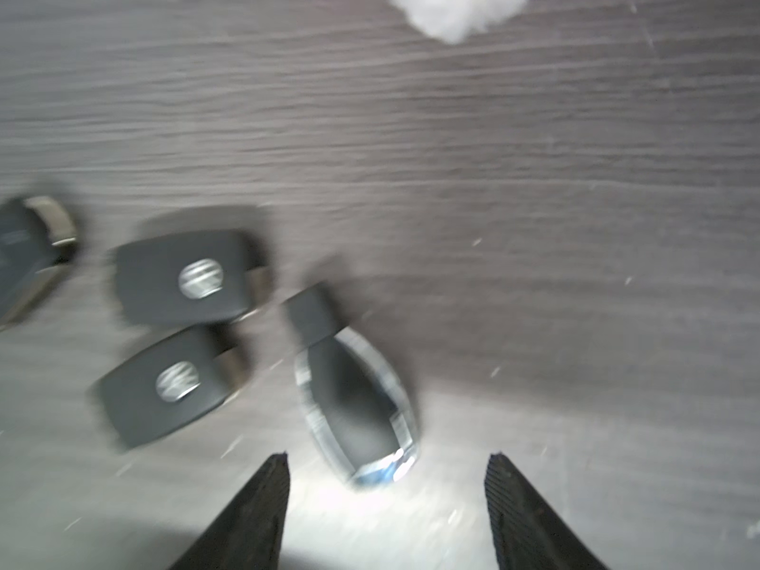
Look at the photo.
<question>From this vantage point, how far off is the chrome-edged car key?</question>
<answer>11.5 cm.</answer>
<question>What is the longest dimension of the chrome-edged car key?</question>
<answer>7.3 cm.</answer>
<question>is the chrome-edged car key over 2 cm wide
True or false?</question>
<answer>True.</answer>
